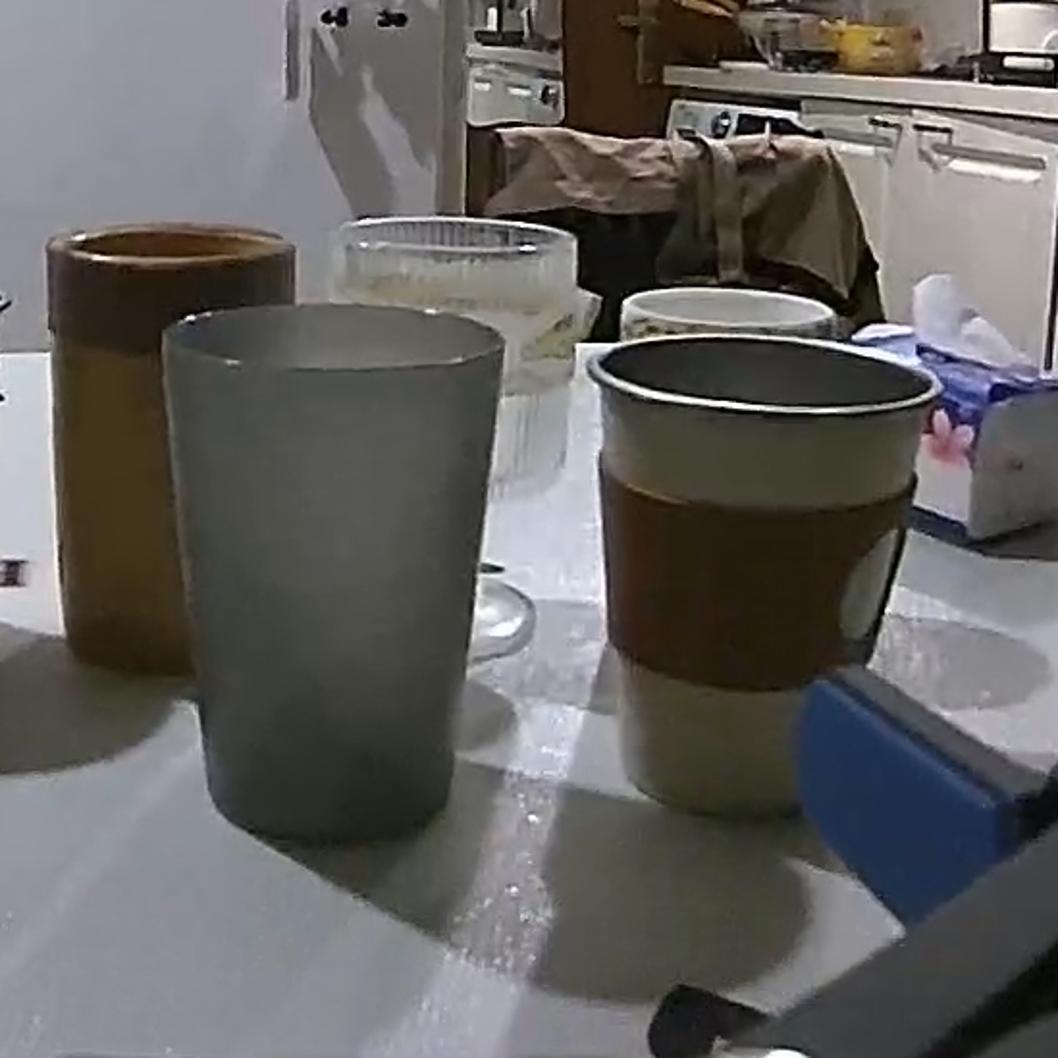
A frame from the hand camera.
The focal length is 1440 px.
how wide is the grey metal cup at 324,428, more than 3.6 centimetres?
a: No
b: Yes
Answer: b
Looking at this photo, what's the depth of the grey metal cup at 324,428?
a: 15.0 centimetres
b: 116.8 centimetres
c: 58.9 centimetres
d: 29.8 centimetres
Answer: d
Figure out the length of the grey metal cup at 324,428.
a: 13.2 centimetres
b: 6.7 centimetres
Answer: a
